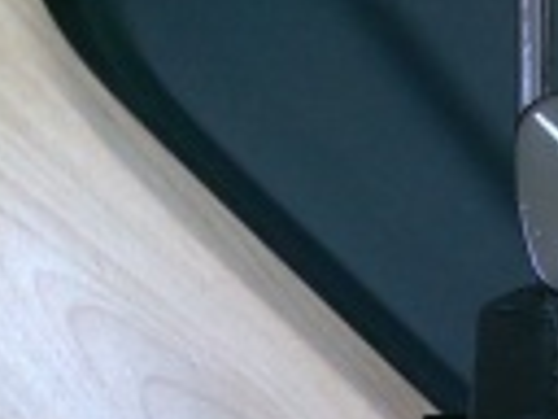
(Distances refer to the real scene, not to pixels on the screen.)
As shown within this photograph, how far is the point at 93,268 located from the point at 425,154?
0.333ft

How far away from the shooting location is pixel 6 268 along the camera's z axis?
0.30m

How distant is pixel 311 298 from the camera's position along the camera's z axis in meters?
0.28

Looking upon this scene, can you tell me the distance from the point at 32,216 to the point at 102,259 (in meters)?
0.02

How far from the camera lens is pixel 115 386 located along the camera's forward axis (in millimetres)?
290

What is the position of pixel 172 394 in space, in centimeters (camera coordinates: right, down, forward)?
(-3.0, 5.4, 28.6)

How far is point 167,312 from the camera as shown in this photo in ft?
0.95

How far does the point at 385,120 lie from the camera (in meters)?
0.28

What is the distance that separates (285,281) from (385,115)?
5.7 cm

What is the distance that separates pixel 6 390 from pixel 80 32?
4.13 inches

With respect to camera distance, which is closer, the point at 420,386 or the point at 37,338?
the point at 420,386

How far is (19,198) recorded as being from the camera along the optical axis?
30.6cm

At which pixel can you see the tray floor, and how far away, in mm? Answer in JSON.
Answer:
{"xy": [263, 54], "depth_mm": 297}

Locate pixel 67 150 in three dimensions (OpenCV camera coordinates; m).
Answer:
(-0.059, -0.016, 0.306)

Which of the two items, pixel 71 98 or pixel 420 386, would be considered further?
pixel 71 98

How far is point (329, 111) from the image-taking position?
0.950 ft

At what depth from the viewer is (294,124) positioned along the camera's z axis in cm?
29.1
